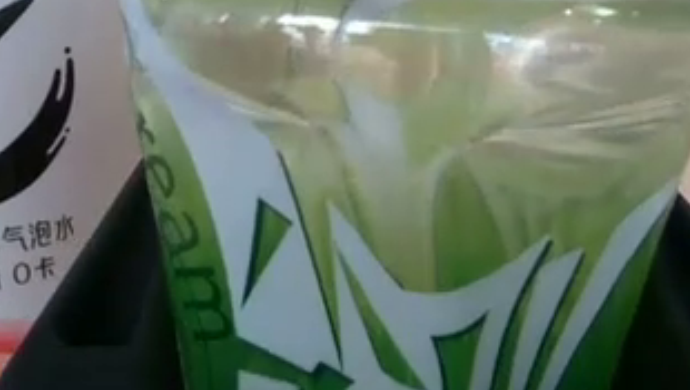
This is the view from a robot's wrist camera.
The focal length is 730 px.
**Quick one: depth of point 52,61? Roughly is fine.**
111 mm

**I need the actual distance from point 67,203 to point 110,270, not the on-screen one. Roughly is fine.**
36 mm

**So how far away from us is point 67,203 in this picture? Roughly is fine.**
123 mm

**I want to know how far point 110,270 is from the camera. Roughly is fine.**
93 mm

**Which is nearest the camera out of point 67,388 and point 76,212?**
Point 67,388

**Between point 30,137 and point 76,212, how far is it? Roughly is fine.**
17 mm

**Given point 243,351 and point 30,137, return the one farther from the camera.**
Point 30,137

